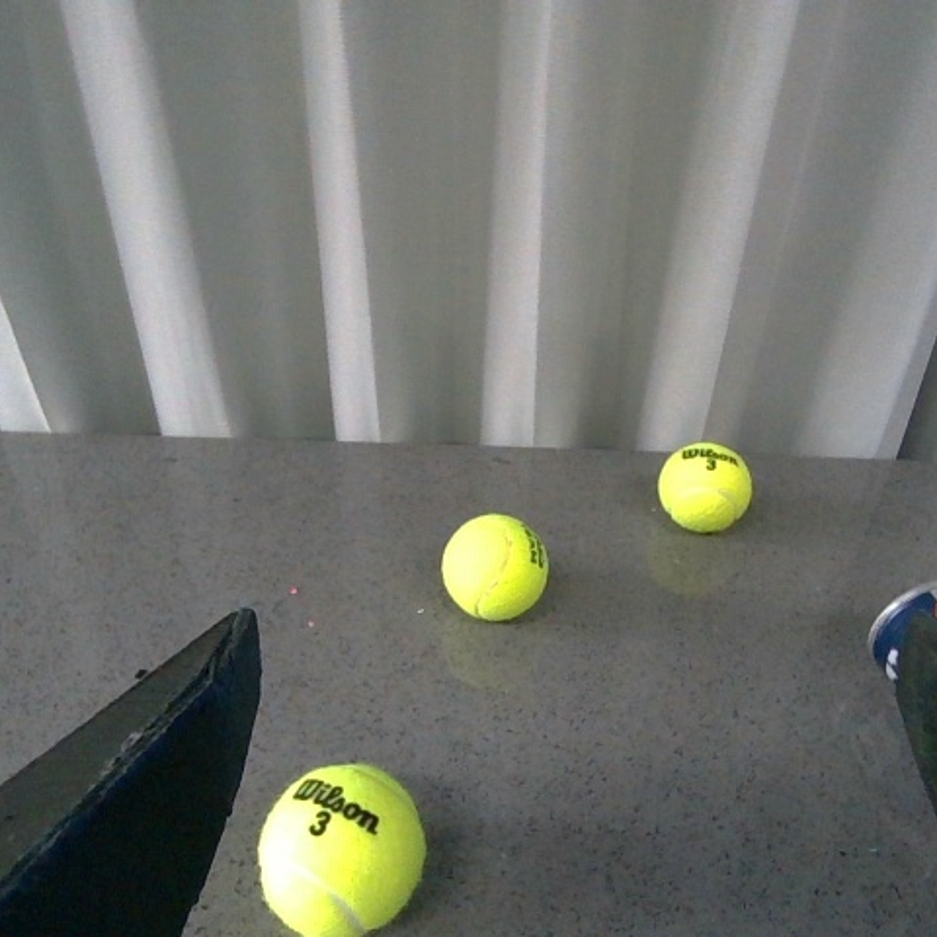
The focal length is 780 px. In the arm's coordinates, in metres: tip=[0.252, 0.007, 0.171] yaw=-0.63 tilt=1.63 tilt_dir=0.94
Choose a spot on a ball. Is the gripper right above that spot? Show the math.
Ball: pixel (342, 848)
Spot straight below the gripper: below the image
Error right in the image ≈ -0.064 m
Error up in the image ≈ 0.127 m
Image right, in the arm's axes = (cos(yaw), sin(yaw)) = (cos(-0.63), sin(-0.63)) = (0.808, -0.589)
Image up, in the arm's axes = (-sin(yaw), cos(yaw)) = (0.589, 0.808)
Move = error right × image right + error up × image up = -0.064 × (0.808, -0.589) + 0.127 × (0.589, 0.808) = (0.023, 0.140) m
New position = tip + move = (0.252, 0.007) + (0.023, 0.140) = (0.275, 0.147) m
Length of the move = √(0.023² + 0.140²) = 0.142 m
Lined up (within 0.02 m)? 0.142 ≥ 0.02, so no
